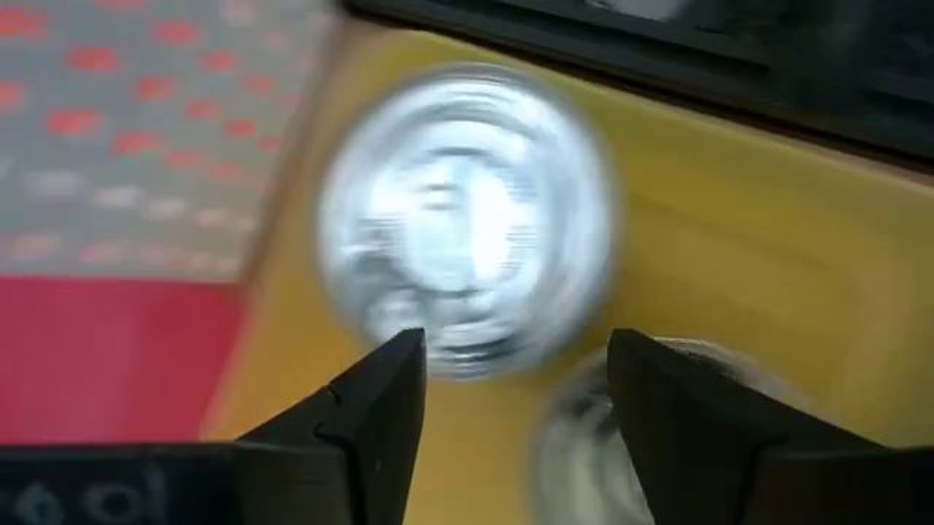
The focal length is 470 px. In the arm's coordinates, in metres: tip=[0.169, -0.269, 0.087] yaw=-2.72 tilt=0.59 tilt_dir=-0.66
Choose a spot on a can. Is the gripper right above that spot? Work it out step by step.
Can: at (464, 219)
Going straight down, the gripper lands at: (526, 345)
Error right in the picture ≈ -0.013 m
Error up in the picture ≈ 0.031 m
Picture right, in the arm's axes = (cos(yaw), sin(yaw)) = (cos(-2.72), sin(-2.72)) = (-0.912, -0.409)
Picture up, in the arm's axes = (-sin(yaw), cos(yaw)) = (0.409, -0.912)
Move = error right × picture right + error up × picture up = -0.013 × (-0.912, -0.409) + 0.031 × (0.409, -0.912) = (0.025, -0.023) m
Goal = tip + move = (0.169, -0.269) + (0.025, -0.023) = (0.194, -0.292) m
Distance to move = √(0.025² + (-0.023)²) = 0.034 m
Lined up (within 0.02 m)? 0.034 ≥ 0.02, so no
